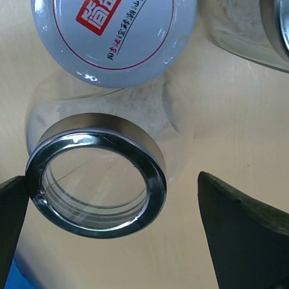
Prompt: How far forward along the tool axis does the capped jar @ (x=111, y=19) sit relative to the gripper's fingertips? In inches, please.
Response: about 1.0 in

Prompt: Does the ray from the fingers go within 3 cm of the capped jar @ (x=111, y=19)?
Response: no

